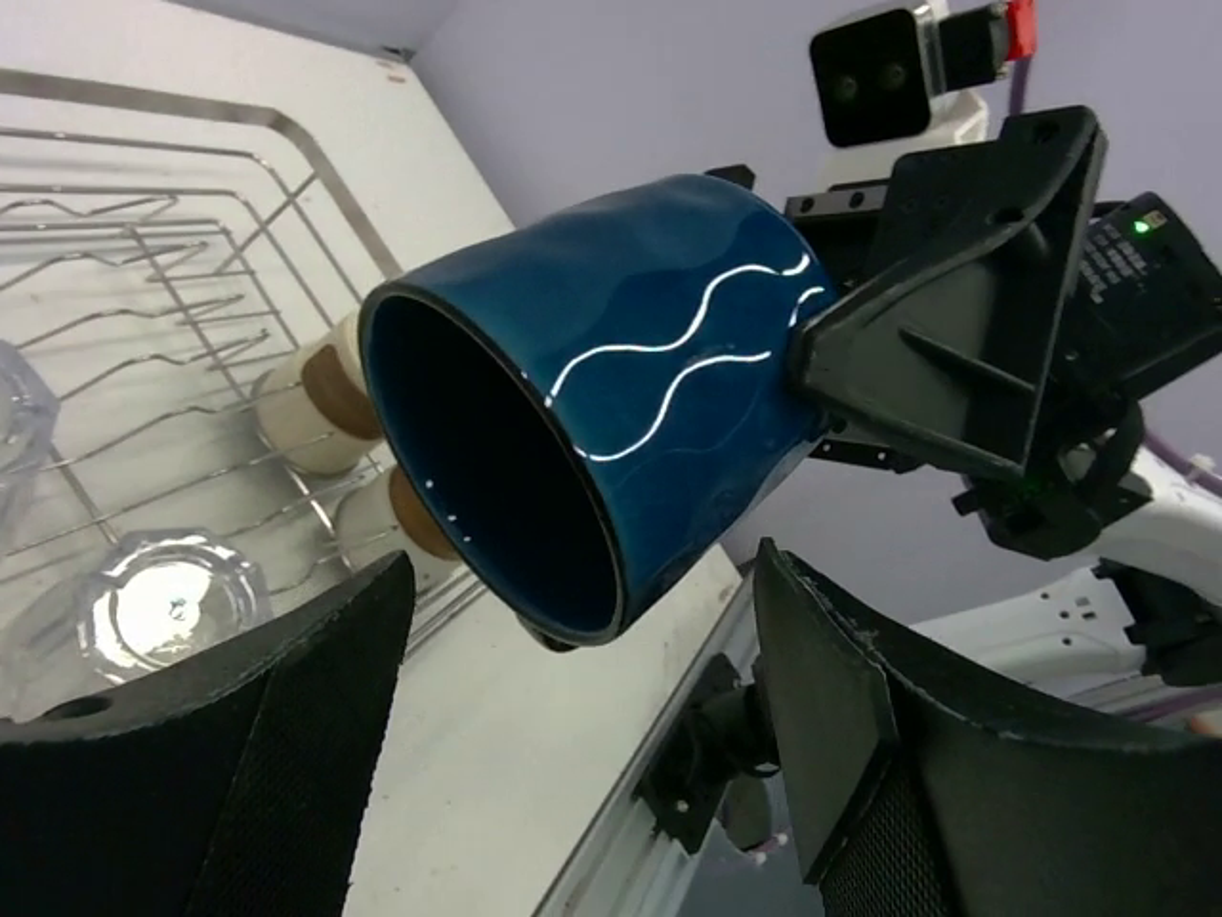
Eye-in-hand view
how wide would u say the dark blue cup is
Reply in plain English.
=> The width of the dark blue cup is 74 mm.
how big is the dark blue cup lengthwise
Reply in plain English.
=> The estimate for the length of the dark blue cup is 108 mm.
